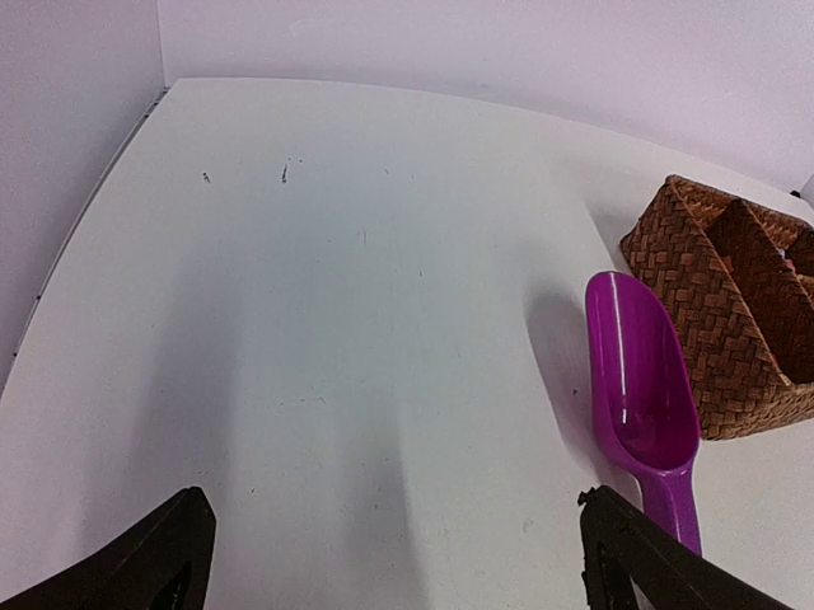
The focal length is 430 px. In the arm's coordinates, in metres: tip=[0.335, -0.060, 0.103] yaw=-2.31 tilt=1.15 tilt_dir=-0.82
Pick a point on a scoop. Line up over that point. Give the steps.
Scoop: pixel (646, 394)
Going straight down, the gripper lands at: (353, 559)
Gap right in the image: about 0.168 m
Gap up in the image: about 0.083 m
Image right, in the arm's axes = (cos(yaw), sin(yaw)) = (cos(-2.31), sin(-2.31)) = (-0.674, -0.739)
Image up, in the arm's axes = (-sin(yaw), cos(yaw)) = (0.739, -0.674)
Move = gap right * image right + gap up * image up = 0.168 * (-0.674, -0.739) + 0.083 * (0.739, -0.674) = (-0.052, -0.180) m
Goal = tip + move = (0.335, -0.060) + (-0.052, -0.180) = (0.283, -0.240) m
Length of the move = sqrt((-0.052)^2 + (-0.180)^2) = 0.187 m
Lined up before the move (within 0.02 m)? 0.187 >= 0.02, so no
